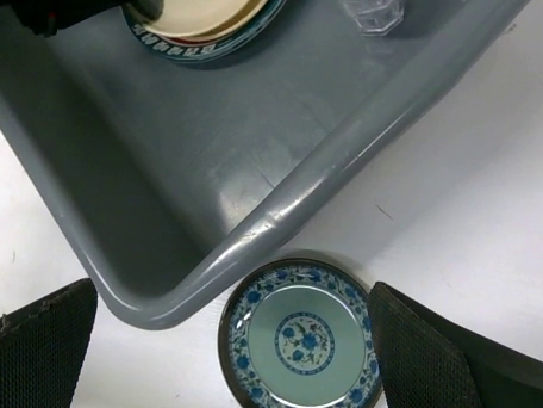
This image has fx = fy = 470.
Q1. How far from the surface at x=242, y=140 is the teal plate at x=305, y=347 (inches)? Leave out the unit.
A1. 8

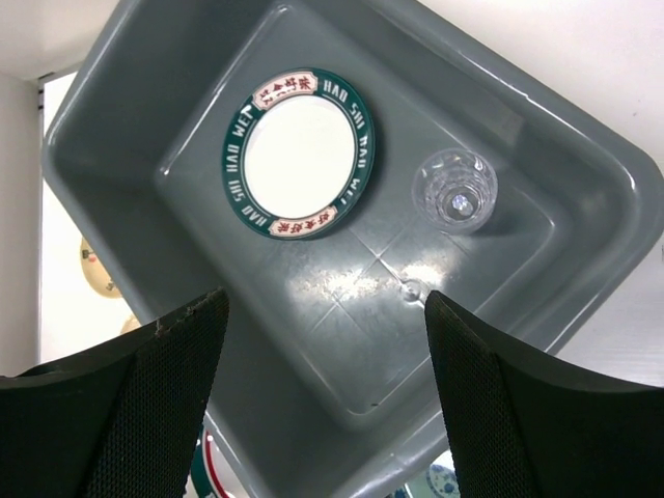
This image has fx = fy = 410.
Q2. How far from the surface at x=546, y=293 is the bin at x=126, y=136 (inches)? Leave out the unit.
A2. 20

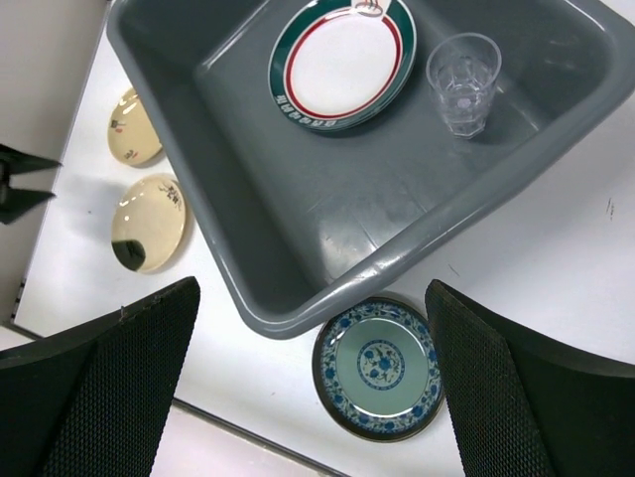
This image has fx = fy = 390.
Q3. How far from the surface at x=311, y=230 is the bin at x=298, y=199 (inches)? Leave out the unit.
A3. 2

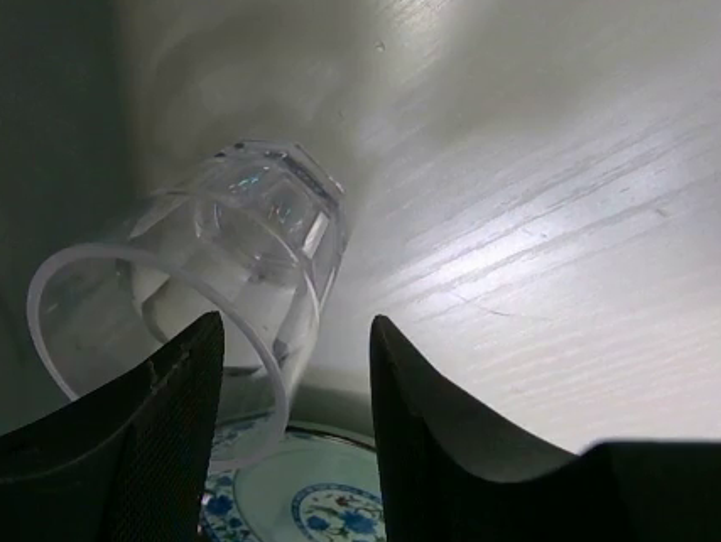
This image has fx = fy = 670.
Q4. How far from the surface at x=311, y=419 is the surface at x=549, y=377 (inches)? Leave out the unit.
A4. 3

